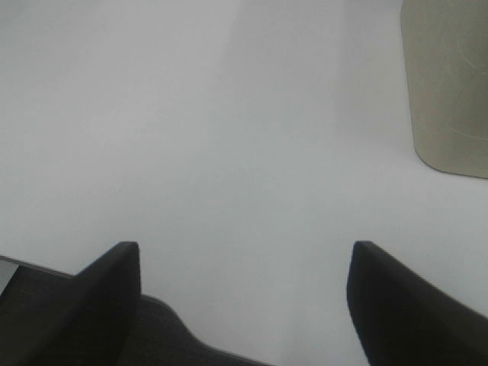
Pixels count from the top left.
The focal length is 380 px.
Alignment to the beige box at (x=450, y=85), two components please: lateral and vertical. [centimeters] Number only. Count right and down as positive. (+19.0, -2.0)
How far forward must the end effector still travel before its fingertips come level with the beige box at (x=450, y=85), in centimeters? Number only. 24.4
